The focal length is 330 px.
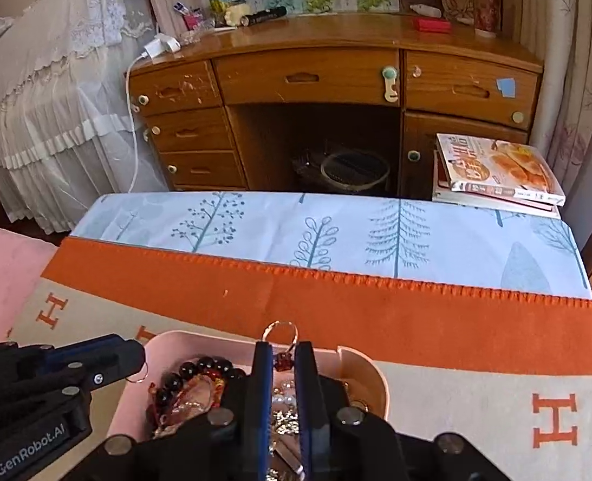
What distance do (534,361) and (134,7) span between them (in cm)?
140.8

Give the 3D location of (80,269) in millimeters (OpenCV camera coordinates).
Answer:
(-275, 33, 359)

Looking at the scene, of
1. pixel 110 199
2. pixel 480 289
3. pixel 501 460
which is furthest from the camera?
pixel 110 199

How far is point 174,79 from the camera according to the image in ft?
2.829

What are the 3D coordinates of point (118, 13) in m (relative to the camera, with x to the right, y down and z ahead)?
(-0.608, -0.822, 0.846)

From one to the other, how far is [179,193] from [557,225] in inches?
19.15

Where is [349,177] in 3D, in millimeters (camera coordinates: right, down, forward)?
(180, -214, 1100)

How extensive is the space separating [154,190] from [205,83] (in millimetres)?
538

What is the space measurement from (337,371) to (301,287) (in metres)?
0.091

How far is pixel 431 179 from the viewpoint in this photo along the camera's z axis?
0.854 metres

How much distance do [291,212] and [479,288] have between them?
0.212 m

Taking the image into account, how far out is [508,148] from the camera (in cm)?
57.3

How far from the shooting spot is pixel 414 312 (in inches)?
10.11

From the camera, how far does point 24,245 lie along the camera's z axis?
0.668 m

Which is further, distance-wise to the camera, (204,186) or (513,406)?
(204,186)

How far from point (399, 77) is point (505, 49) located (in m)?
0.298

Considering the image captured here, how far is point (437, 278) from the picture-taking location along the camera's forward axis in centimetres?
27.8

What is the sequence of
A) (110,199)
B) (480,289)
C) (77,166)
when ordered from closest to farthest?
(480,289) < (110,199) < (77,166)

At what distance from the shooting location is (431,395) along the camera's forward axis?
20.8 cm

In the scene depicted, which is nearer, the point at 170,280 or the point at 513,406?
the point at 513,406

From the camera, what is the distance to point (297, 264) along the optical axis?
315 millimetres

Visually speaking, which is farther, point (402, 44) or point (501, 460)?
point (402, 44)

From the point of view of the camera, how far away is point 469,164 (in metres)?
0.543
